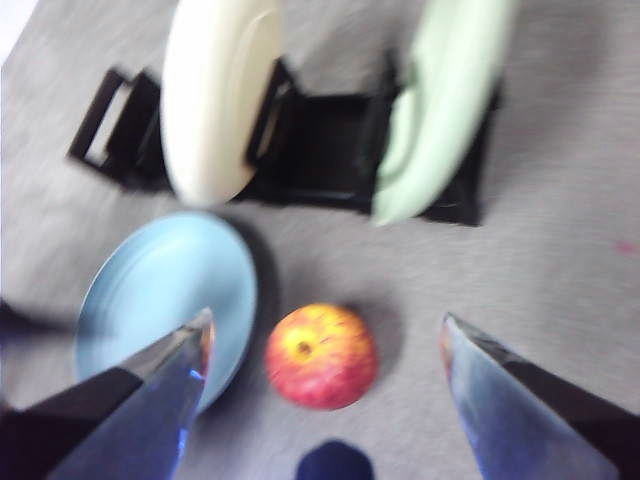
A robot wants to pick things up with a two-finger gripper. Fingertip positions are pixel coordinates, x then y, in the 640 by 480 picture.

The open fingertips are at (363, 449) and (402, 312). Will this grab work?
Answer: No

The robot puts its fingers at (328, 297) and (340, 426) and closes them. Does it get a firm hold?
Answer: Yes

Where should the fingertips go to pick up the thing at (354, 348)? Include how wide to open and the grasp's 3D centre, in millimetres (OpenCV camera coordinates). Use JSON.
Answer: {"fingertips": [[304, 423], [345, 296]], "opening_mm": 89, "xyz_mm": [-2, 83, 313]}

